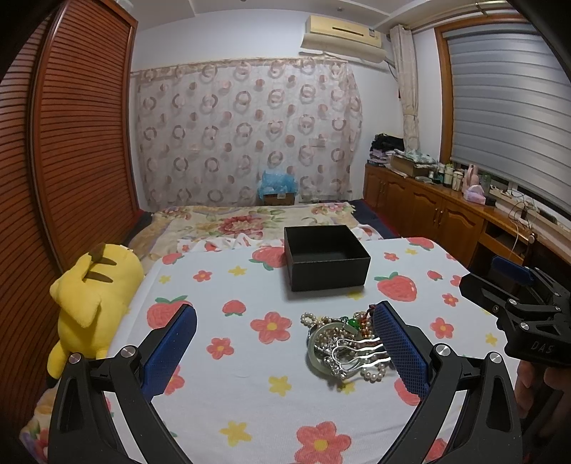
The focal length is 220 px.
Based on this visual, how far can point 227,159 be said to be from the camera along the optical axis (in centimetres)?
198.8

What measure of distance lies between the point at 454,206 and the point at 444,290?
1213 mm

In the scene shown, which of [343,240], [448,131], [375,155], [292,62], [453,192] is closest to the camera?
[343,240]

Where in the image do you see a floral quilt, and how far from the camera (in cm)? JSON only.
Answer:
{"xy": [249, 221], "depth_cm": 131.0}

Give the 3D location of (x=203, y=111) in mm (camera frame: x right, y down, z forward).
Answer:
(-776, -1250, 1721)

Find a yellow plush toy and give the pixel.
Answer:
(89, 292)

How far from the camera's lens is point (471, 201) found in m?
1.06

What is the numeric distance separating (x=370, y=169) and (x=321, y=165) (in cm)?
55.3

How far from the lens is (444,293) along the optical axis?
0.32 metres

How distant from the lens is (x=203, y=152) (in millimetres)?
1906

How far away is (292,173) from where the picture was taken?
7.132 ft

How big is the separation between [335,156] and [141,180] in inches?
80.98

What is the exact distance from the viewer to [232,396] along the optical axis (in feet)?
0.63

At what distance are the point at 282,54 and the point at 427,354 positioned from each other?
2.42 metres

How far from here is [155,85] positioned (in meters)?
1.46

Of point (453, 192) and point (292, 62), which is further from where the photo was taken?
point (292, 62)

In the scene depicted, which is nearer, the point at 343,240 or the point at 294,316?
the point at 294,316

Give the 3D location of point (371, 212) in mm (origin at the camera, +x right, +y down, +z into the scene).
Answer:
(597, -209, 1436)

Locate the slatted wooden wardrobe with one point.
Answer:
(71, 150)

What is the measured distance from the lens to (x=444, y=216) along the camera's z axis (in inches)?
49.11
